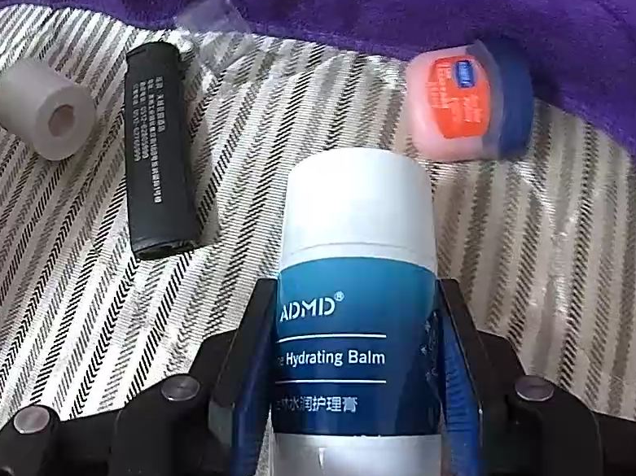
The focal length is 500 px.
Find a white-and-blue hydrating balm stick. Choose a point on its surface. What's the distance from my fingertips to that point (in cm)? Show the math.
Where the fingertips would meet: pixel (362, 304), depth ≈ 12.9 cm
White-and-blue hydrating balm stick: pixel (357, 233), depth ≈ 9.9 cm
Ahead = object depth - fingertip depth = 9.9 - 12.9 = -3.0 cm
Right of the fingertips ≈ -0.1 cm
Down from the fingertips ≈ -2.3 cm
Total distance = √(ahead² + right² + down²) = √((-3.0)² + (-0.1)² + (-2.3)²) = 3.8 cm
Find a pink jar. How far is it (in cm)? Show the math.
Pixel: (462, 102)
Opposite edges: (406, 106), (534, 97)
Apparent size = √((534 - 406)² + (106 - 97)²) = 128 px
True size ≈ 3.7 cm
Distance from the camera = focal length · true size / apparent size = 500 · 3.7 / 128 = 14.5 cm
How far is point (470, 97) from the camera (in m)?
0.136
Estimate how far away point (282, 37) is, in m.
0.176
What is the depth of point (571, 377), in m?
0.115
